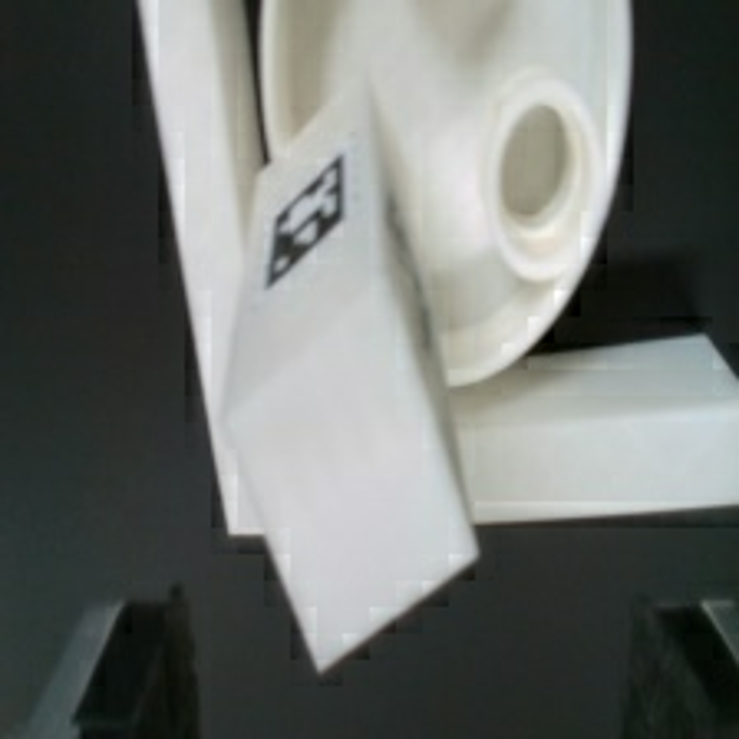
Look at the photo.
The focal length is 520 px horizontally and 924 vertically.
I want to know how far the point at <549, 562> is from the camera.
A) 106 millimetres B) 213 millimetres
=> B
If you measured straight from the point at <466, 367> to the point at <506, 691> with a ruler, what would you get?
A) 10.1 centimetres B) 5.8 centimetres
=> A
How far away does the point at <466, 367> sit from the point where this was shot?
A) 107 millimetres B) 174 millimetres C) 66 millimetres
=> B
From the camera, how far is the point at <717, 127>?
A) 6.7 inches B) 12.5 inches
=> A
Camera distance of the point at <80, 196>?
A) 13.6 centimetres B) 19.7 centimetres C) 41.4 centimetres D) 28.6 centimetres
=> B
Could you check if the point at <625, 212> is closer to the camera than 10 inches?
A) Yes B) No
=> A
